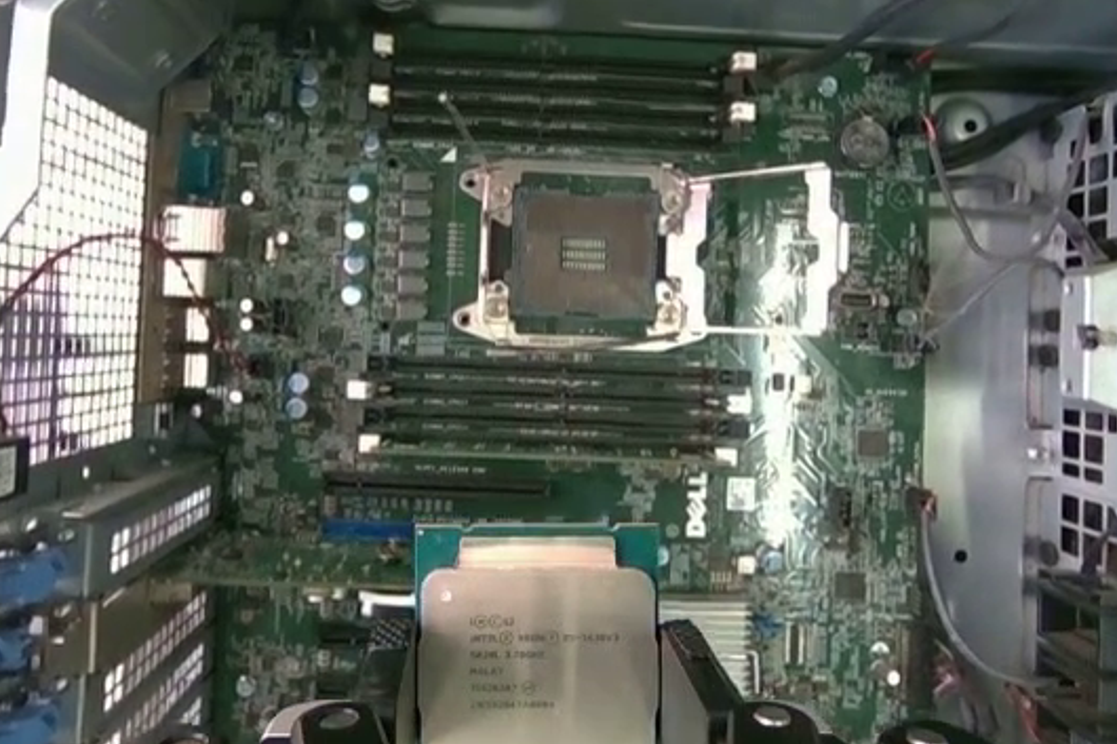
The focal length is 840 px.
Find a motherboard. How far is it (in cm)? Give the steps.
Position in the image: (538, 279)
Endpoints: (222, 384), (922, 384)
Size in pixels = 922 - 222 = 700 px
Real size: about 28.6 cm
Distance from the camera = focal length * real size / size in pixels = 840 * 28.6 / 700 = 34.3 cm
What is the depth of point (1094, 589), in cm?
27.6
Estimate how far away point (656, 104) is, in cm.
34.0
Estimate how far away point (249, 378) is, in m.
0.334
